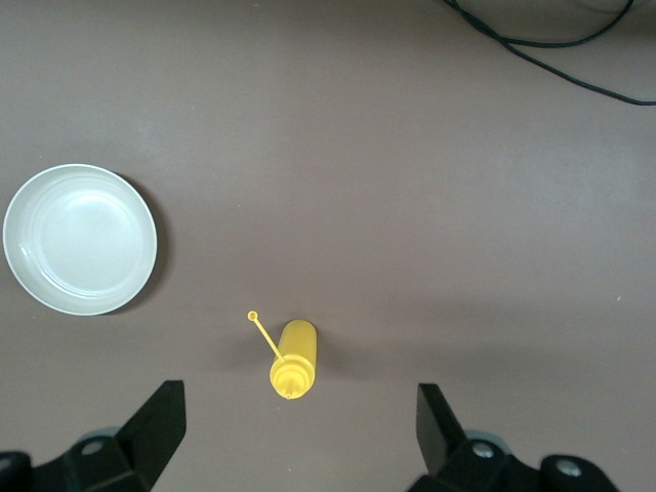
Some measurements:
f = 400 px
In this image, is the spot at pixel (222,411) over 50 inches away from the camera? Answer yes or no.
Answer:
no
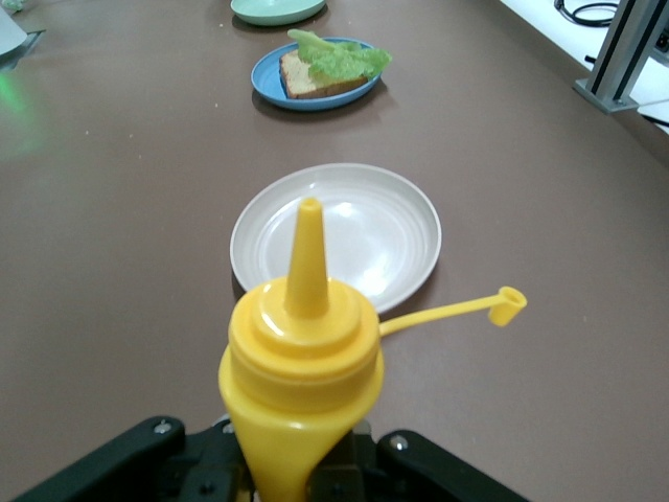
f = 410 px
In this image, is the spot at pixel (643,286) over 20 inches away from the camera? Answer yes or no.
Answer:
no
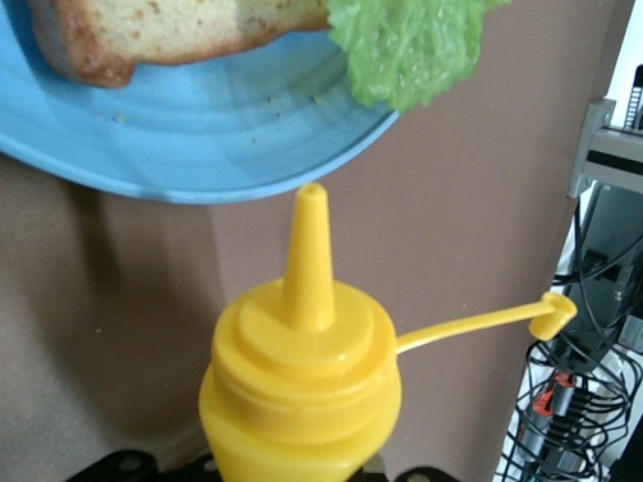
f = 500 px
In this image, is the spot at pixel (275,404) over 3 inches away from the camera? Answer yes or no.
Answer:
yes
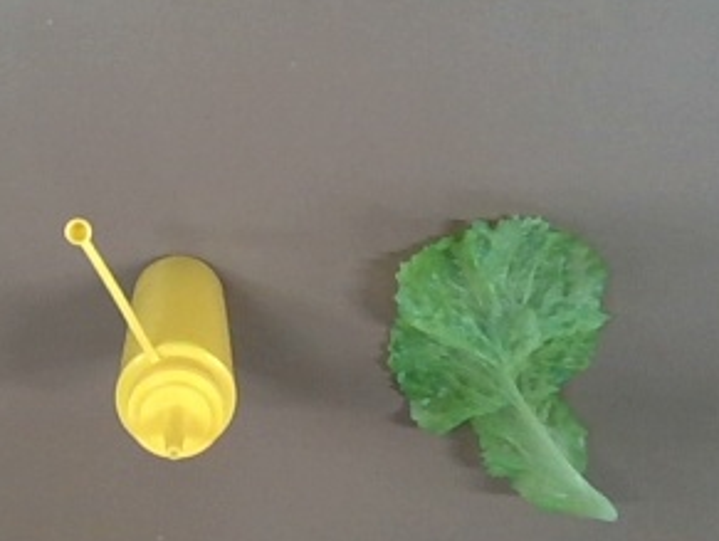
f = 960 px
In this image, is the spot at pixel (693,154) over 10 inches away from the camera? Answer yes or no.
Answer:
yes
